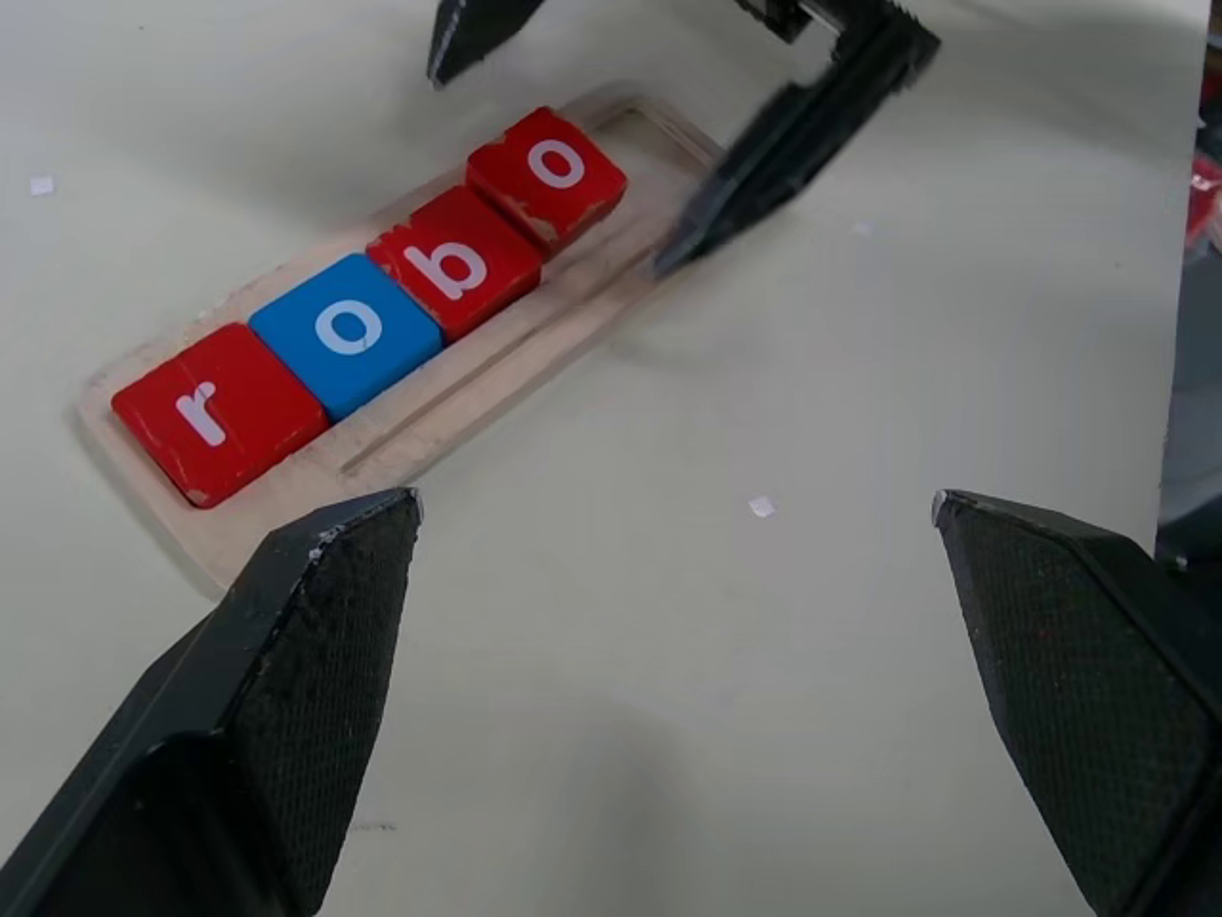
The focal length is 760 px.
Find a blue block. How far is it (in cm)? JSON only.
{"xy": [350, 333], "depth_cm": 16.9}
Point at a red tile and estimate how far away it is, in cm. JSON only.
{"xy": [222, 409], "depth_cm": 15.8}
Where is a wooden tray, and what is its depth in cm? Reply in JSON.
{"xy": [379, 447], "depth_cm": 16.5}
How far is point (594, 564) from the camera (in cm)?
16.1
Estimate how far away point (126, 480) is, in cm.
15.6
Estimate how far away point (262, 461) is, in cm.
15.6
